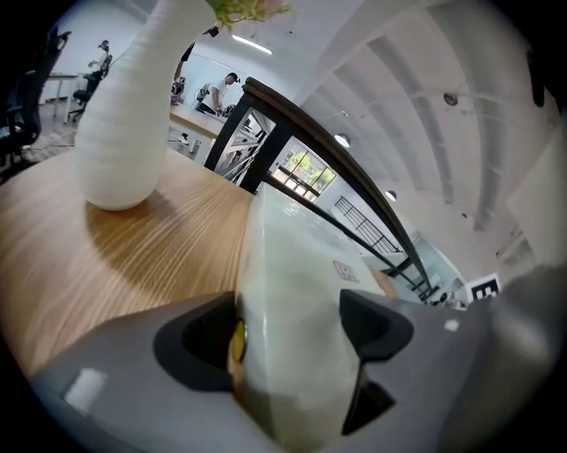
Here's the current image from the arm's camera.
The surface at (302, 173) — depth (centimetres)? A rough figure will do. 755 centimetres
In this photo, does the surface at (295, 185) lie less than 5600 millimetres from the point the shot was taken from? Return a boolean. false
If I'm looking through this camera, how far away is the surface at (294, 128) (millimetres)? 356 millimetres
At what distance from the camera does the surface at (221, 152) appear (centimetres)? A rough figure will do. 40 centimetres
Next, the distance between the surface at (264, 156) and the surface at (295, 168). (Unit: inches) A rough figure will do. 300 inches
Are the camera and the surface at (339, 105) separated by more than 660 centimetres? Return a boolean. false
